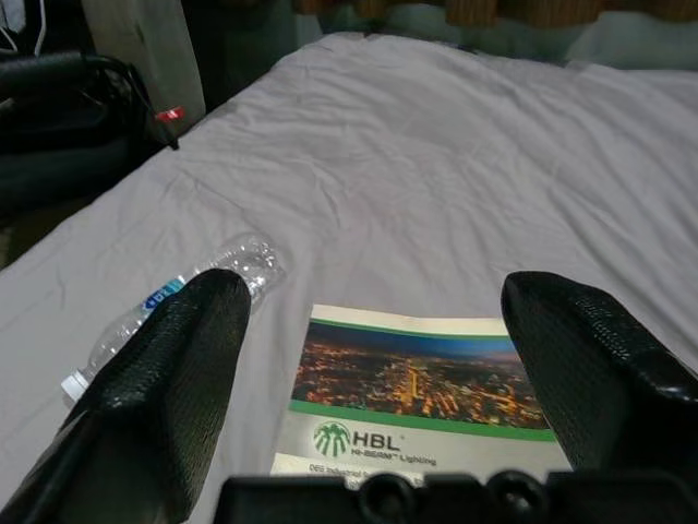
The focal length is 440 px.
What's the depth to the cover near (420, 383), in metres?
Seen from the camera, the cover near (420, 383) lies at a depth of 0.343 meters.

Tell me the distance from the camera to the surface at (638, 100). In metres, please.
Looking through the camera, the surface at (638, 100) is about 0.681 meters away.

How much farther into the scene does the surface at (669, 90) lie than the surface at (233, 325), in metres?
Behind the surface at (233, 325), at a greater camera distance, sits the surface at (669, 90), by 0.612 meters.

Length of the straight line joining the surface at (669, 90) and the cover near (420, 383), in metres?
A straight line from the surface at (669, 90) to the cover near (420, 383) would be 0.679 meters long.

